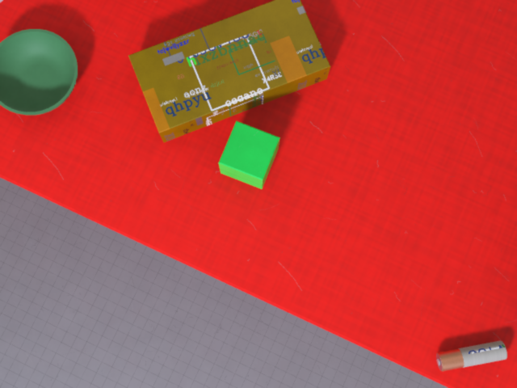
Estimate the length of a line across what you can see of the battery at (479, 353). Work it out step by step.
True span ≈ 6.8 cm
Opposite edges: (437, 362), (506, 349)
Span in the image = √((506 - 437)² + (362 - 349)²) = 70 px
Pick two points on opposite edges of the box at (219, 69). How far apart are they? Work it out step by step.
True span ≈ 18.7 cm
Opposite edges: (145, 99), (314, 33)
Span in the image = √((314 - 145)² + (99 - 33)²) = 181 px
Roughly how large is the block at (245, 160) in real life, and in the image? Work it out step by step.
True span ≈ 5.7 cm
Opposite edges: (238, 180), (258, 129)
Span in the image = √((258 - 238)² + (180 - 129)²) = 55 px
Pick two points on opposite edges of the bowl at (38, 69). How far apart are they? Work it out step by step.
True span ≈ 9.0 cm
Opposite edges: (38, 29), (38, 114)
Span in the image = 114 - 29 = 85 px
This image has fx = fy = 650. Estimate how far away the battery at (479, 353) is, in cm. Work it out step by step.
Distance = focal length · true span / span in the image = 650 · 6.8 / 70 = 63.1 cm
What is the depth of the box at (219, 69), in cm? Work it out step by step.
Distance = focal length · true span / span in the image = 650 · 18.7 / 181 = 67.2 cm
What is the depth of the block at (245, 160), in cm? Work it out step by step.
Distance = focal length · true span / span in the image = 650 · 5.7 / 55 = 67.4 cm
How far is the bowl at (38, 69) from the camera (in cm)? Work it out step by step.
Distance = focal length · true span / span in the image = 650 · 9.0 / 85 = 68.8 cm
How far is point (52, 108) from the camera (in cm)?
66.7
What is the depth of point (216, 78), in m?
0.665
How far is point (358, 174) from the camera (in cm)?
68.6
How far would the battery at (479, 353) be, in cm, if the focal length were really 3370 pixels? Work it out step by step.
Distance = focal length · true span / span in the image = 3370 · 6.8 / 70 = 327.4 cm
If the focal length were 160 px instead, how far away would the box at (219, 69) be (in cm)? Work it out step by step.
Distance = focal length · true span / span in the image = 160 · 18.7 / 181 = 16.5 cm
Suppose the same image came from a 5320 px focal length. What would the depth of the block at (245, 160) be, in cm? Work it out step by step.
Distance = focal length · true span / span in the image = 5320 · 5.7 / 55 = 551.3 cm
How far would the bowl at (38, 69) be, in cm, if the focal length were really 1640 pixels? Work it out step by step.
Distance = focal length · true span / span in the image = 1640 · 9.0 / 85 = 173.6 cm
